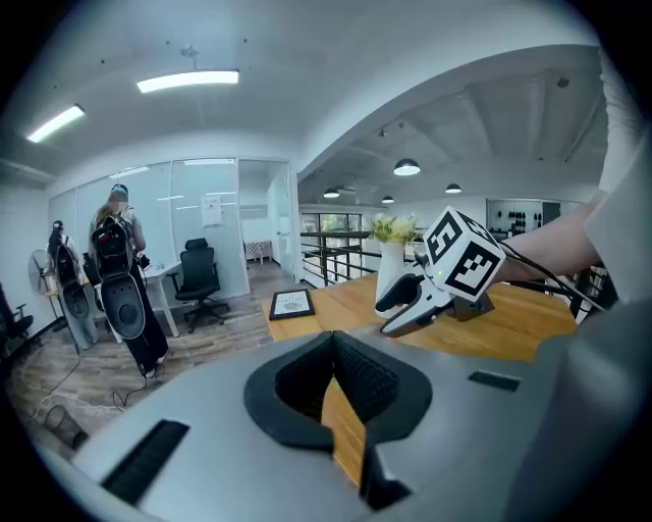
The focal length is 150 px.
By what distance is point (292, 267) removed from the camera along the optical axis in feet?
10.18

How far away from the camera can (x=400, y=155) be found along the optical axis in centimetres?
432.4

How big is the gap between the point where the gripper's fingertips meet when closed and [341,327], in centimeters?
37.9

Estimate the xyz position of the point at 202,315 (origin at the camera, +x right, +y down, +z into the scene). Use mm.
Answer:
(-1776, 788, 1743)

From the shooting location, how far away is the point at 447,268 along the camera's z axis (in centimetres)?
13.9

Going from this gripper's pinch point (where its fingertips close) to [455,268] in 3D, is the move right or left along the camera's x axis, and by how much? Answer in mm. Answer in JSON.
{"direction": "right", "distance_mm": 128}

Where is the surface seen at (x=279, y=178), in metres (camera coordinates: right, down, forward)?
(-0.978, -1.632, 2.816)

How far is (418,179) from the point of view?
5.75 meters

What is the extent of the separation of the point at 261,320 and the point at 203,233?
166.1 cm

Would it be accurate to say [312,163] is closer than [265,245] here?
Yes

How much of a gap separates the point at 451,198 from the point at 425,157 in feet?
7.37

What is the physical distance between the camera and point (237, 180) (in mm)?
2191

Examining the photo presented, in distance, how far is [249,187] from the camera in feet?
8.88

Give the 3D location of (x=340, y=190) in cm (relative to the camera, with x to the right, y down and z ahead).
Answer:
(46.2, -257.7, 538.2)

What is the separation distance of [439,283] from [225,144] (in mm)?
3252

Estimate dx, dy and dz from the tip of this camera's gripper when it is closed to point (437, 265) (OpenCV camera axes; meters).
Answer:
(0.112, -0.047, 0.039)

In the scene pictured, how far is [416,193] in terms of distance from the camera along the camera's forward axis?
605.8 cm

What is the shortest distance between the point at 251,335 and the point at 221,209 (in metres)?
1.99

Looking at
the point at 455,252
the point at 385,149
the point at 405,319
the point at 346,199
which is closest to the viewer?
the point at 455,252

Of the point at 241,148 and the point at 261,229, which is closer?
the point at 241,148

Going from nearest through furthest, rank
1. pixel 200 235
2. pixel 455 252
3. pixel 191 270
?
pixel 455 252 < pixel 191 270 < pixel 200 235

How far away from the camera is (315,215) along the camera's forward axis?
22.267ft

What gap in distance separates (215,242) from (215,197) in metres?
0.73

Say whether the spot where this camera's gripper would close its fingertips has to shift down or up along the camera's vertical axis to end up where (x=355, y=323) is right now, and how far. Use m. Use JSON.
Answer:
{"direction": "down", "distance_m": 0.151}

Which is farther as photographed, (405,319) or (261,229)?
(261,229)

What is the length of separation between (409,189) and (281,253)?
20.784 ft

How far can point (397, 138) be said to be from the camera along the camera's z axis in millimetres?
3417
